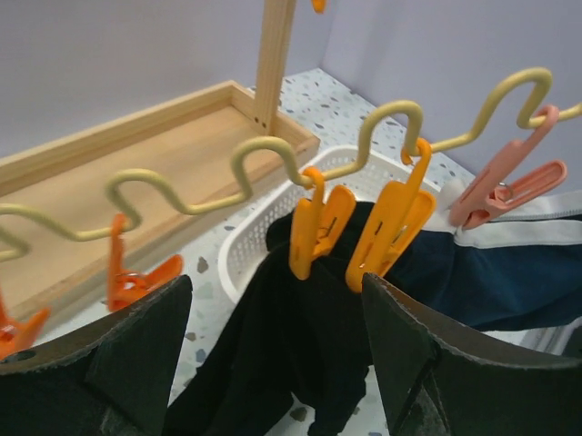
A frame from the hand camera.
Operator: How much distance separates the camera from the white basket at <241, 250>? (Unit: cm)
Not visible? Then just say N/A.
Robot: 44.4 cm
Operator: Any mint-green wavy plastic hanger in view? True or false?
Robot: False
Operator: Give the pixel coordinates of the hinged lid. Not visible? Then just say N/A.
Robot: N/A
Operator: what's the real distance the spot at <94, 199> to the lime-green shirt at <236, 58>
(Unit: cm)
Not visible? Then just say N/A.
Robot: N/A
